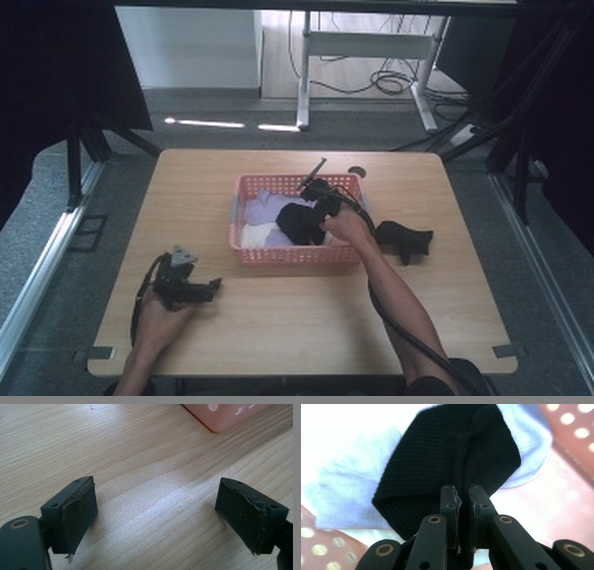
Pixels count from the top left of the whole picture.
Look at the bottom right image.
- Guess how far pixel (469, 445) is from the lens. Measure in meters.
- 0.101 m
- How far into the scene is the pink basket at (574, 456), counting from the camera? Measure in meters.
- 0.126 m
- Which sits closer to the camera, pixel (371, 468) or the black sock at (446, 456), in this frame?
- the black sock at (446, 456)
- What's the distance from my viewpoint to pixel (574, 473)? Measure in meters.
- 0.129 m
